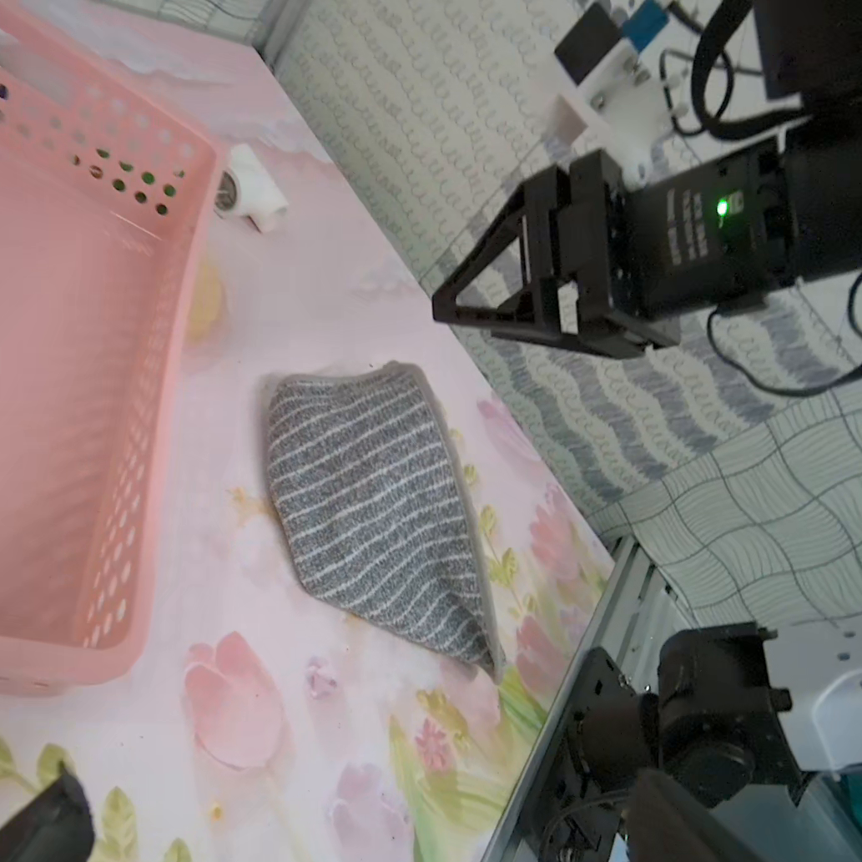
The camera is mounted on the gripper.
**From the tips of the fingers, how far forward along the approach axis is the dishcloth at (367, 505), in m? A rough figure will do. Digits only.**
0.29

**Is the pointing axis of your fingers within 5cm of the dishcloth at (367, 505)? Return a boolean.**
False

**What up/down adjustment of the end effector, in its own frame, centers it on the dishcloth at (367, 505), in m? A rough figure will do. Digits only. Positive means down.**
0.10

